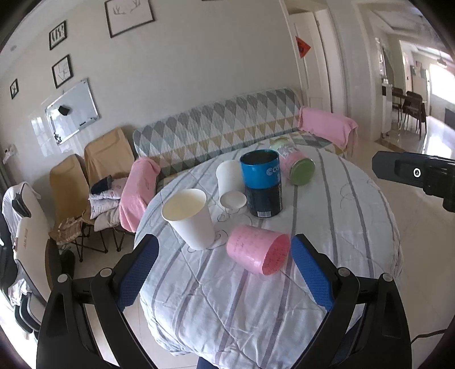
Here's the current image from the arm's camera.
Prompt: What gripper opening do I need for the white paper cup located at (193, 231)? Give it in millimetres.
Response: 59 mm.

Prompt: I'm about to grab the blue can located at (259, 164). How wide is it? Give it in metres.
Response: 0.06 m.

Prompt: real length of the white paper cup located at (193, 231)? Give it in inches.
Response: 4 in.

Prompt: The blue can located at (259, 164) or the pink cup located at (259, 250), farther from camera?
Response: The blue can.

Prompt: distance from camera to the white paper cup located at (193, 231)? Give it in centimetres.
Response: 25 cm.

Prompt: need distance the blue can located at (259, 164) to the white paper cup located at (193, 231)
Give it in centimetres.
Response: 14 cm.

